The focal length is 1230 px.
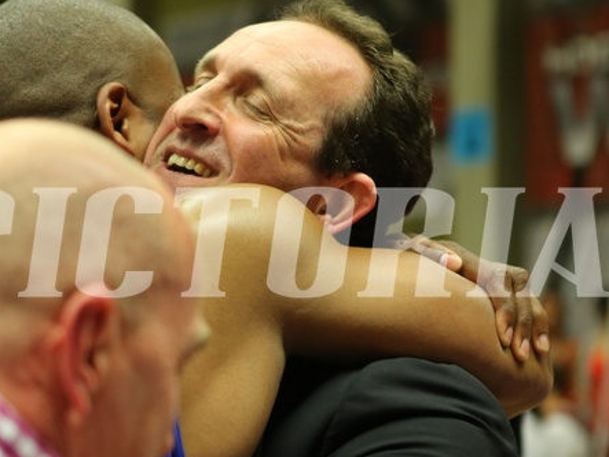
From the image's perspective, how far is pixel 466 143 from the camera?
7.25 metres

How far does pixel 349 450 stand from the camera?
152 cm

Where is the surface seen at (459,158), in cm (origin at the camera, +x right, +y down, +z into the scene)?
(92, -41, 731)

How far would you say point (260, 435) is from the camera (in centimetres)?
150

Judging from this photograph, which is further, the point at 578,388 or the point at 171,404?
the point at 578,388

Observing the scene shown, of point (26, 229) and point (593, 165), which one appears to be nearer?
point (26, 229)

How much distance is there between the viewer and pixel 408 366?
157 cm

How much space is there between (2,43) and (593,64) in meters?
6.18

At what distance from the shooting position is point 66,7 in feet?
6.31

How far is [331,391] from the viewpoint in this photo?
159cm

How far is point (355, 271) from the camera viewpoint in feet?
5.19

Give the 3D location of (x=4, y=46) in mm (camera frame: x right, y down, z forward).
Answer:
(-456, -277, 1881)

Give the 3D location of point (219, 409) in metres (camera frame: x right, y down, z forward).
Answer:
(-0.10, 0.21, 1.44)

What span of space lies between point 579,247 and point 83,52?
5.79 m

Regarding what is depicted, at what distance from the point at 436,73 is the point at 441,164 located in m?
0.67

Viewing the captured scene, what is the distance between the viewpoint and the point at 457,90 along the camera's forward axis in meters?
7.39

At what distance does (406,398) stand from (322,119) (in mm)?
522

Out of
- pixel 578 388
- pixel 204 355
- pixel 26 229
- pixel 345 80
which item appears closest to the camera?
pixel 26 229

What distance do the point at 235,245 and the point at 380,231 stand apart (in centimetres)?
43

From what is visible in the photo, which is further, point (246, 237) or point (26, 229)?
point (246, 237)

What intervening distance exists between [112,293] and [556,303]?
5.96 metres

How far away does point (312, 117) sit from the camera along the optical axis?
187 centimetres

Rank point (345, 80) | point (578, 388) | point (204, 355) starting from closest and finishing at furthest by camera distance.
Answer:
point (204, 355) < point (345, 80) < point (578, 388)
